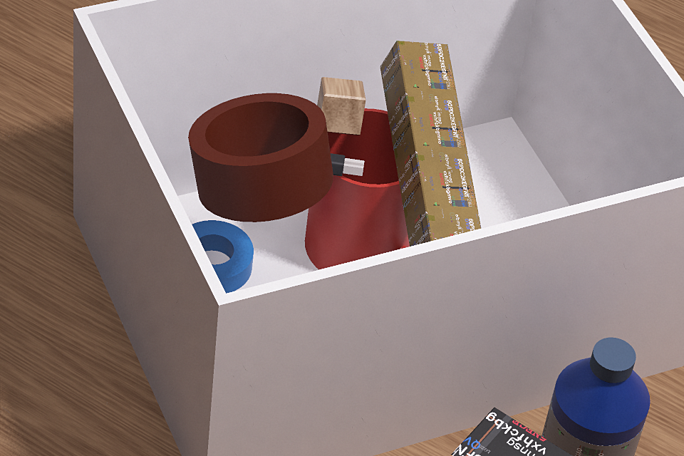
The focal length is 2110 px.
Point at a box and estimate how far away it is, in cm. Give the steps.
Location: (428, 142)
Edge pixels: (393, 145), (463, 132)
Apparent span = √((463 - 393)² + (145 - 132)²) = 71 px
Actual span ≈ 5.5 cm
Depth = focal length × actual span / apparent span = 2110 × 5.5 / 71 = 163.5 cm
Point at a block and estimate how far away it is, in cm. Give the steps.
Location: (342, 105)
Edge pixels: (338, 132), (343, 79)
Apparent span = √((343 - 338)² + (132 - 79)²) = 53 px
Actual span ≈ 4.2 cm
Depth = focal length × actual span / apparent span = 2110 × 4.2 / 53 = 167.2 cm
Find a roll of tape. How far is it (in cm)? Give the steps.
Location: (264, 175)
Edge pixels: (194, 168), (329, 146)
Apparent span = √((329 - 194)² + (168 - 146)²) = 137 px
Actual span ≈ 9.9 cm
Depth = focal length × actual span / apparent span = 2110 × 9.9 / 137 = 152.5 cm
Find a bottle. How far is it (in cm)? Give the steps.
Location: (599, 403)
Edge pixels: (555, 386), (647, 411)
Apparent span = √((647 - 555)² + (411 - 386)²) = 95 px
Actual span ≈ 6.6 cm
Depth = focal length × actual span / apparent span = 2110 × 6.6 / 95 = 146.6 cm
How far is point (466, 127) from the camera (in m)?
1.807
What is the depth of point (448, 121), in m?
1.589
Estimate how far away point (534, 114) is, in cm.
177.7
